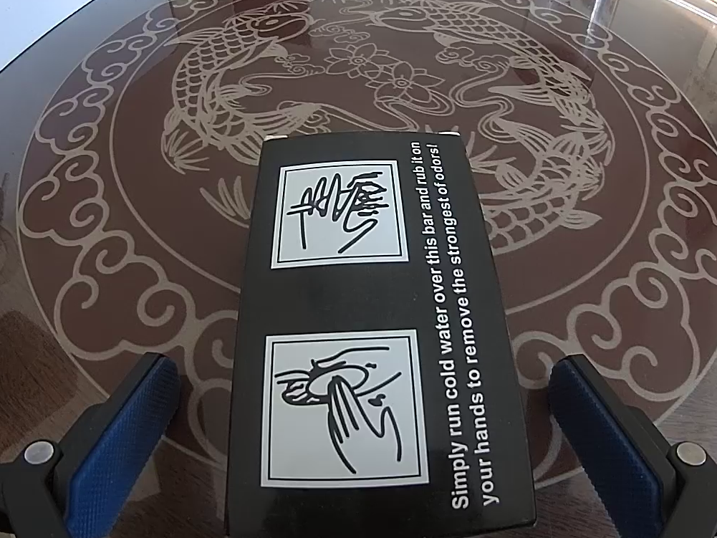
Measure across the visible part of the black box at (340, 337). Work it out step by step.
Physical span ~ 5.8 cm
Opposite edges: (236, 339), (507, 336)
Span in pixels = sqrt((507 - 236)**2 + (339 - 336)**2) = 271 px
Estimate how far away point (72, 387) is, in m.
0.110
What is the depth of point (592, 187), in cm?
15.6
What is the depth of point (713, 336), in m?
0.116
